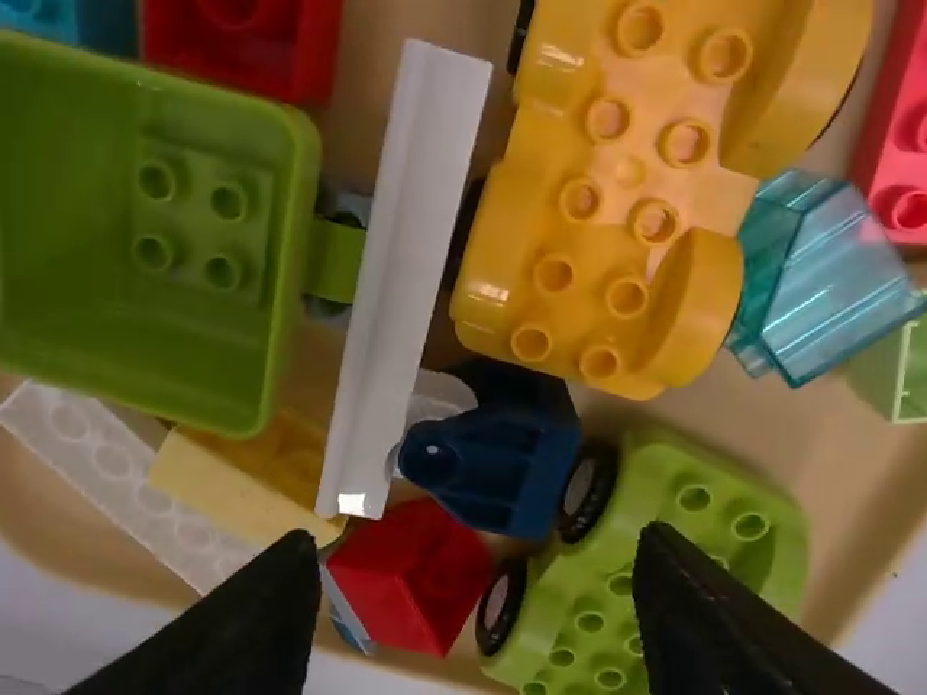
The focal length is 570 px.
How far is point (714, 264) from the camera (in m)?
0.12
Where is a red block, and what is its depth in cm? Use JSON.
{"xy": [414, 576], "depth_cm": 15.8}
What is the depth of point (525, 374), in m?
0.15
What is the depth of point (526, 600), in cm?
16.0
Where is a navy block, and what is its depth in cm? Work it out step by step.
Location: (500, 455)
Endpoints: (419, 422), (571, 471)
Apparent size = sqrt((571 - 419)**2 + (471 - 422)**2) = 160 px
Physical size ~ 3.7 cm
Depth = focal length * physical size / apparent size = 570 * 3.7 / 160 = 13.2 cm
